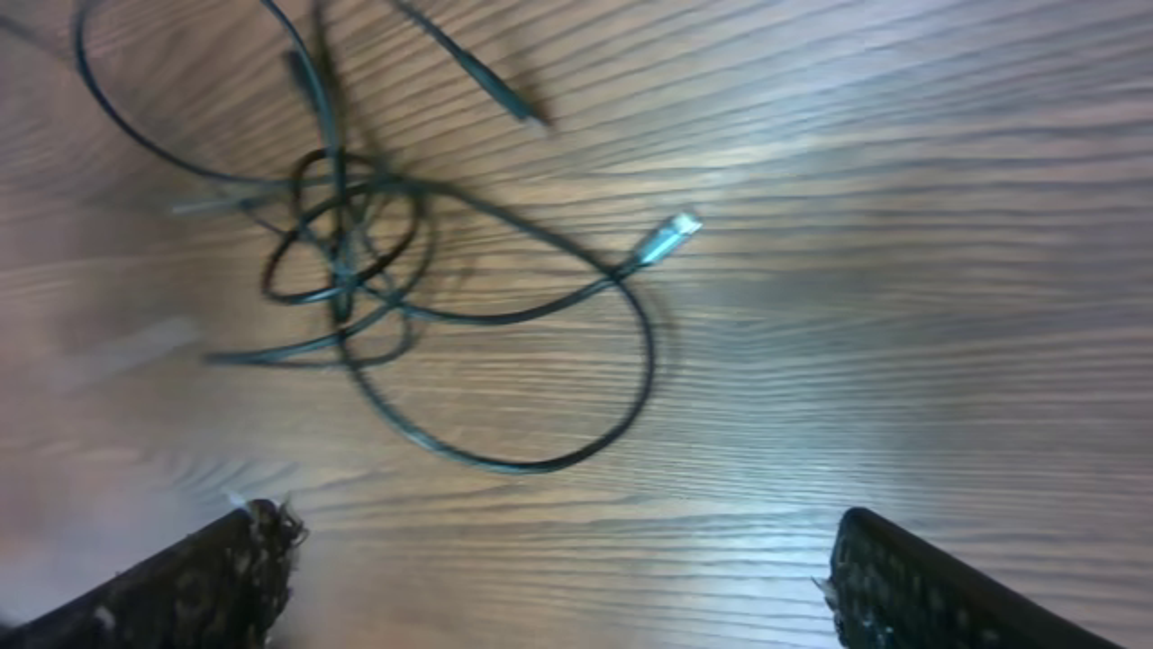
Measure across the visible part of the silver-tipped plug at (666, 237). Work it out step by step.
Actual size ≈ 3.2 cm
Edge pixels: (639, 261), (693, 214)
Size in the image = √((693 - 639)² + (261 - 214)²) = 72 px
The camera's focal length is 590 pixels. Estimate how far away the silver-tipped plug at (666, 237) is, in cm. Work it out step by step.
Distance = focal length · actual size / size in the image = 590 · 3.2 / 72 = 26.2 cm
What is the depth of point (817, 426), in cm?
25.5
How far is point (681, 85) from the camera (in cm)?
23.8
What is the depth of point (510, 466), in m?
0.33
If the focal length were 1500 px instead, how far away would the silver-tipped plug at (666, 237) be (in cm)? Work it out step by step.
Distance = focal length · actual size / size in the image = 1500 · 3.2 / 72 = 66.7 cm
